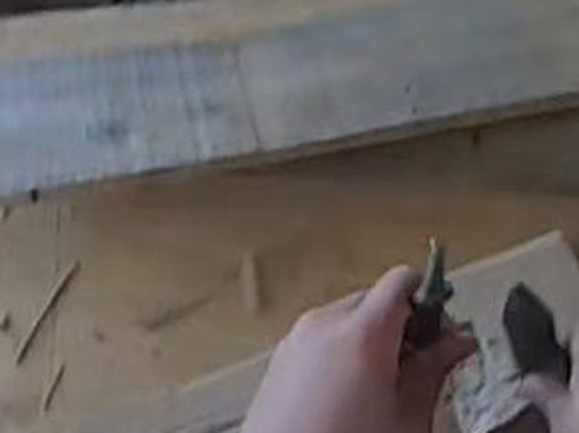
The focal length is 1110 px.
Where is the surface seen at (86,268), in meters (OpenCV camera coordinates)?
(-0.124, 0.031, 0.692)

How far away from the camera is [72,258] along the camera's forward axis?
2.278 ft

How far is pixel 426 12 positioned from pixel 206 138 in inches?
7.16

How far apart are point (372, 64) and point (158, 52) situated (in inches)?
5.66

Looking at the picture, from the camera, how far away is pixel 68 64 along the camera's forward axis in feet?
2.417

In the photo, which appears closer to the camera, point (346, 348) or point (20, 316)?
point (346, 348)

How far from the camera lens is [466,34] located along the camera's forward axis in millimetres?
719

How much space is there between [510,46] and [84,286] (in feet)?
1.007

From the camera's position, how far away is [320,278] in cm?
67.8

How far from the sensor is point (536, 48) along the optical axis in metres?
0.700

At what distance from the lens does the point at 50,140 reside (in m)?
0.679

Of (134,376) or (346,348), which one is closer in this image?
(346,348)

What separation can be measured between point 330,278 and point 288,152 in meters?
0.081

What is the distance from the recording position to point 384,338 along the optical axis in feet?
1.642

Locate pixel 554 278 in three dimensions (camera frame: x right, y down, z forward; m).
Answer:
(0.154, 0.036, 0.647)

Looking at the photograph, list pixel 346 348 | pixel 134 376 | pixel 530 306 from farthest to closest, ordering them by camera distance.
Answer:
pixel 134 376 → pixel 530 306 → pixel 346 348

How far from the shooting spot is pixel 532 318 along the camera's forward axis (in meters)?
0.551

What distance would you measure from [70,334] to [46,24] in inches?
11.24

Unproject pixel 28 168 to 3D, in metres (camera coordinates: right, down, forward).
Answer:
(-0.155, -0.029, 0.669)

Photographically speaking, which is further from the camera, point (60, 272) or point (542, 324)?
point (60, 272)

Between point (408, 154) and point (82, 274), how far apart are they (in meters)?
0.216

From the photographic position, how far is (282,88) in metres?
0.702

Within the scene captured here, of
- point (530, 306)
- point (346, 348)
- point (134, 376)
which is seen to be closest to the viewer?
point (346, 348)
